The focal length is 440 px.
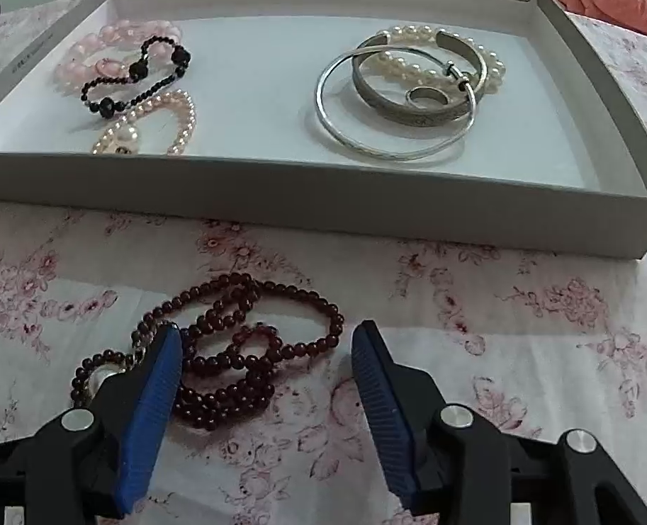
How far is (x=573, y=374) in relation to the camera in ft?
0.399

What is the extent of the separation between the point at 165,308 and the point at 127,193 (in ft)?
0.154

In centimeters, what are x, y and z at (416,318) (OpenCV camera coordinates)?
(2.9, 1.8, 13.5)

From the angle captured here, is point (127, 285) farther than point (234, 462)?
Yes

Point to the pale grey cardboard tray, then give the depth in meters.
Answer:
[616, 120], 0.159 meters

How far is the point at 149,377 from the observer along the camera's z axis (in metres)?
0.089

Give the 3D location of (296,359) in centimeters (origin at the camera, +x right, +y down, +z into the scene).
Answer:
(-0.8, 2.9, 12.8)

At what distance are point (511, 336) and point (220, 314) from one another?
93mm

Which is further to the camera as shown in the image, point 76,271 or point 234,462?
point 76,271

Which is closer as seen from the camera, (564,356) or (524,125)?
(564,356)

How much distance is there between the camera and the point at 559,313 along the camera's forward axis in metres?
0.134

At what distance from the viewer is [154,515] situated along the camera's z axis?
10.0 cm

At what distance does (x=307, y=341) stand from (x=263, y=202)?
4.8cm

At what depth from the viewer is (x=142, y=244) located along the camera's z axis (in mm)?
153

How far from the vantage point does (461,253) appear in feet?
0.487

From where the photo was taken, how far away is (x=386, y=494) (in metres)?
0.105

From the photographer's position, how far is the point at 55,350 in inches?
5.03

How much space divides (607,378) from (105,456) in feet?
0.469
